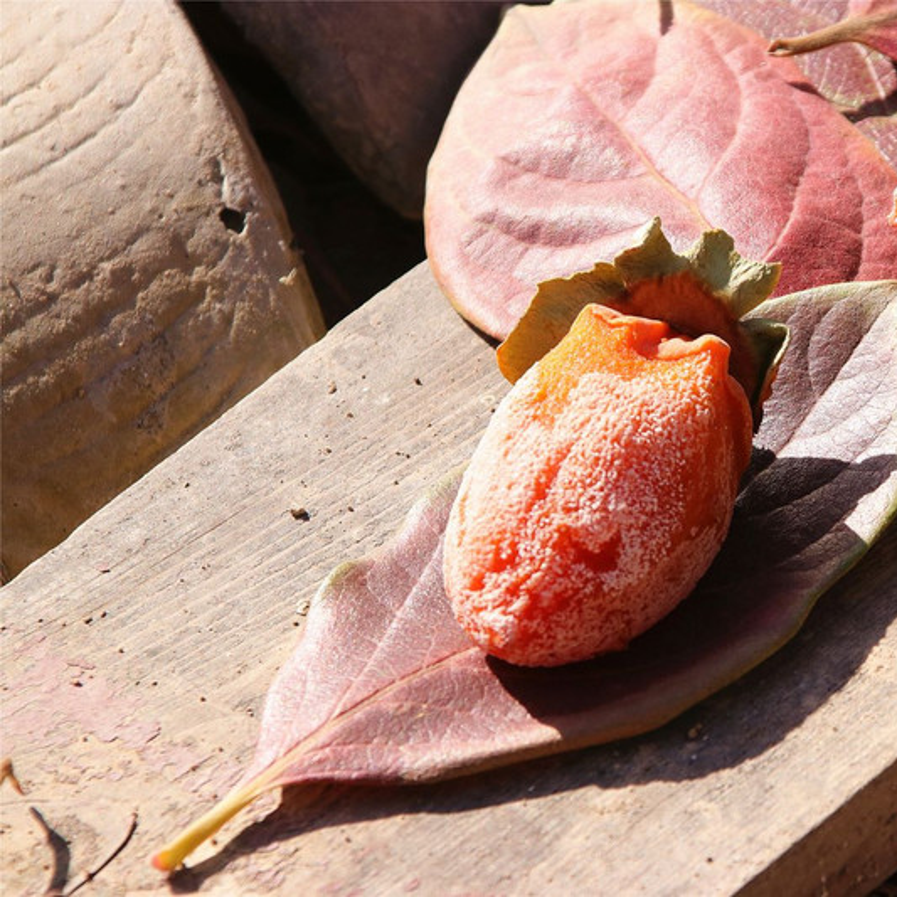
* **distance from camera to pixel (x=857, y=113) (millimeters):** 378
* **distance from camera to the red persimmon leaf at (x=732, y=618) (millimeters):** 296
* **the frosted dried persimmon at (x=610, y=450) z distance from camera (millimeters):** 282
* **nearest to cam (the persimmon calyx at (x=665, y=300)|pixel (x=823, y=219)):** persimmon calyx at (x=665, y=300)
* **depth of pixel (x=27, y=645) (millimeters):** 325
